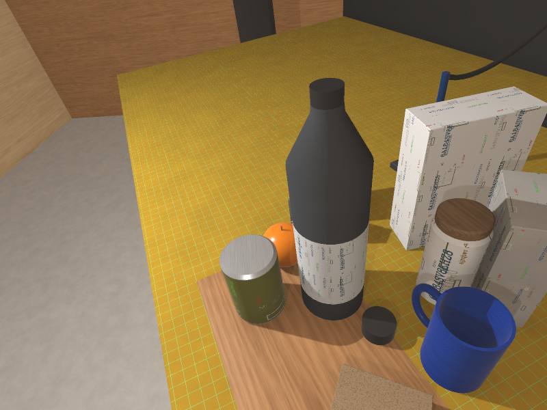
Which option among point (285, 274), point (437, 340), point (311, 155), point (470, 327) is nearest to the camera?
point (311, 155)

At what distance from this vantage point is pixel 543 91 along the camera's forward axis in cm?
85.1

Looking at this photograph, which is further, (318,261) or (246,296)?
(246,296)

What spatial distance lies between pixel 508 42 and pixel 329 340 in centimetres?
102.9

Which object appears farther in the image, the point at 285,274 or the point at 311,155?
the point at 285,274

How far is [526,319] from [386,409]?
8.25 inches

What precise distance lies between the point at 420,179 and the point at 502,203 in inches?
3.84

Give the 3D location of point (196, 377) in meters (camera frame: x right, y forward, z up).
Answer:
(-0.097, 0.425, -0.219)

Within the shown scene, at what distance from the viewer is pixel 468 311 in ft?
1.248

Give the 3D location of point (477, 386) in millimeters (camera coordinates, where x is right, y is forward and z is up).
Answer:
(223, 367, -198)

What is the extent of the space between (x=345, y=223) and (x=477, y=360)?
0.180 m

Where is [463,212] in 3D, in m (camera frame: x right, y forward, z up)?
(0.216, 0.380, -0.008)

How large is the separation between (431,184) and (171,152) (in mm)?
638

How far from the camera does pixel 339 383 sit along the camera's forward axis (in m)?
0.376

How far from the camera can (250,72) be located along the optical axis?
1221 mm

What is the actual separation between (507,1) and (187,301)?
113.6 cm

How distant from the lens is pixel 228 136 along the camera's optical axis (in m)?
0.886

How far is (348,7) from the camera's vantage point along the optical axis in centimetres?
158.6

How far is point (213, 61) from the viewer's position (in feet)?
4.518

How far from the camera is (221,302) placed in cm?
50.4

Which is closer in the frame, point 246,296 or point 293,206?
point 293,206

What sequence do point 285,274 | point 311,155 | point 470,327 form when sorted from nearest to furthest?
point 311,155 → point 470,327 → point 285,274

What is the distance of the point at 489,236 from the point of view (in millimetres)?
371
